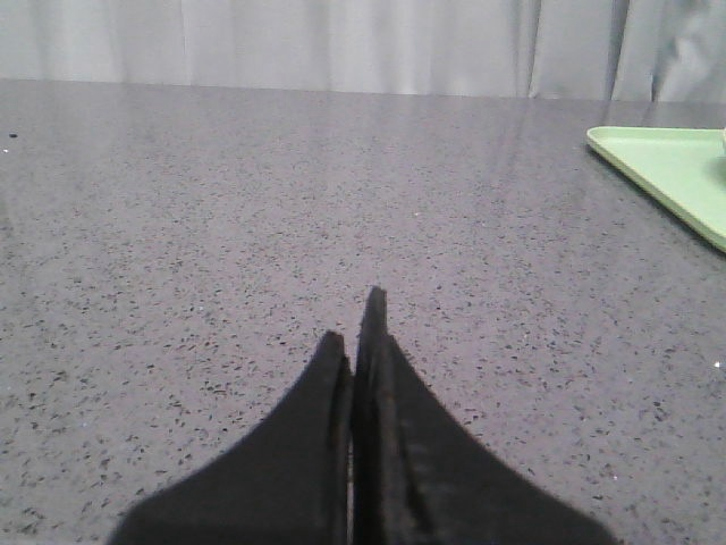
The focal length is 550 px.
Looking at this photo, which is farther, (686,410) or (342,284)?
(342,284)

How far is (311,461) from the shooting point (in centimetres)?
7.0

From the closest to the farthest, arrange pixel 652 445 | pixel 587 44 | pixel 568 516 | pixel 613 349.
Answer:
1. pixel 568 516
2. pixel 652 445
3. pixel 613 349
4. pixel 587 44

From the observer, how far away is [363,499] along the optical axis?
9.0cm

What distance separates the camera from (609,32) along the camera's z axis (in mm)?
698

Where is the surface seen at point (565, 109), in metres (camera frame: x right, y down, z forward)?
(0.245, -0.168, 0.681)

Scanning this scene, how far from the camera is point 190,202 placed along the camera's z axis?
38.2cm

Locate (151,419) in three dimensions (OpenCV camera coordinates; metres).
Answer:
(-0.077, 0.062, 0.203)

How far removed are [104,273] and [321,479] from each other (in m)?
0.27

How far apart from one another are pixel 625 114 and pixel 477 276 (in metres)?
0.47

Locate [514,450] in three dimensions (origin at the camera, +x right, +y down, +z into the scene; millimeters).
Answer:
(53, 71, 196)

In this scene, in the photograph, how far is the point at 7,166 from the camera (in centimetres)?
43.4

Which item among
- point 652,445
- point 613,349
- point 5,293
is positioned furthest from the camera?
point 5,293

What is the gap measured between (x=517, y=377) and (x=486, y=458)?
0.17 metres

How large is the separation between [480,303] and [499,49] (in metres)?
0.53

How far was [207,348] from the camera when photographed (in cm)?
24.1

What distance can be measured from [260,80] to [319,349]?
668 mm

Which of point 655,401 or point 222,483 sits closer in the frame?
point 222,483

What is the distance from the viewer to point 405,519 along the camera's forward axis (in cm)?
6.5

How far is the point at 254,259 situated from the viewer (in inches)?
12.32

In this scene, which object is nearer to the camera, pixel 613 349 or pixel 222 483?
pixel 222 483

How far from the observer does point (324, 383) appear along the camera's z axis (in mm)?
96
